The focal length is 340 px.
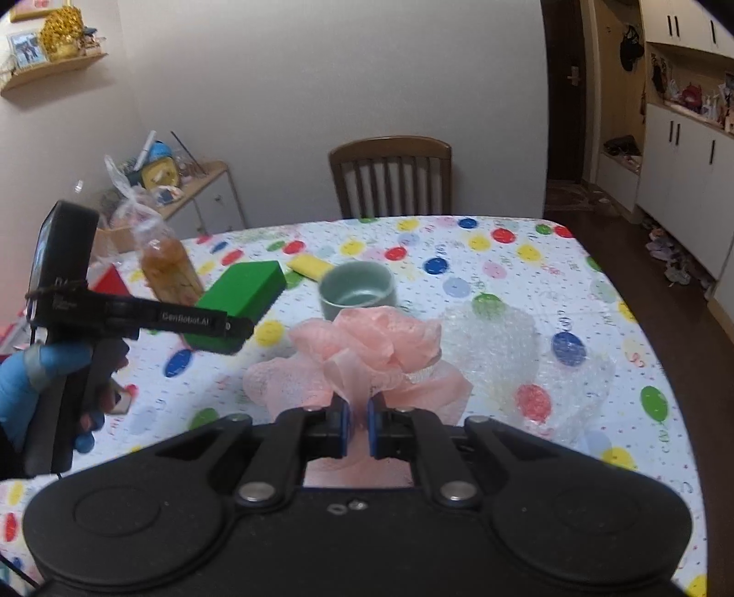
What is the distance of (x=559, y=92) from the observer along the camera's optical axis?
6.698ft

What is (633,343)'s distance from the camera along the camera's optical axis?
12.92 inches

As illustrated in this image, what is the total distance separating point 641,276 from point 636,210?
0.809m

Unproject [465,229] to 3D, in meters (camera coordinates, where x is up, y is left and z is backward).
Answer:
(0.150, -0.191, -0.584)

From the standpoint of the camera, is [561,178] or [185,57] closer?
[185,57]

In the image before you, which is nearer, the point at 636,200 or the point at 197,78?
the point at 197,78

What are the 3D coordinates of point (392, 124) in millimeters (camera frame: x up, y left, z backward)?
(692, -118, -1120)

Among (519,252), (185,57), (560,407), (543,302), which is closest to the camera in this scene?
(560,407)

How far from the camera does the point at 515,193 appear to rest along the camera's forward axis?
1236mm

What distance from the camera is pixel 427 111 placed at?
1073 mm

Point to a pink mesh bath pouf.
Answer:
[367, 358]

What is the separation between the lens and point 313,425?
0.094m

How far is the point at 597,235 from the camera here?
187.7 cm

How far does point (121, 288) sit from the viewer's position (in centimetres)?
50.0

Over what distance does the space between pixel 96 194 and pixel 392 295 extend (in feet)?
3.457

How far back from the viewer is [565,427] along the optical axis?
27.3cm

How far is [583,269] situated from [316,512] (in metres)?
0.548

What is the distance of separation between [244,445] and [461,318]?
1.212 ft
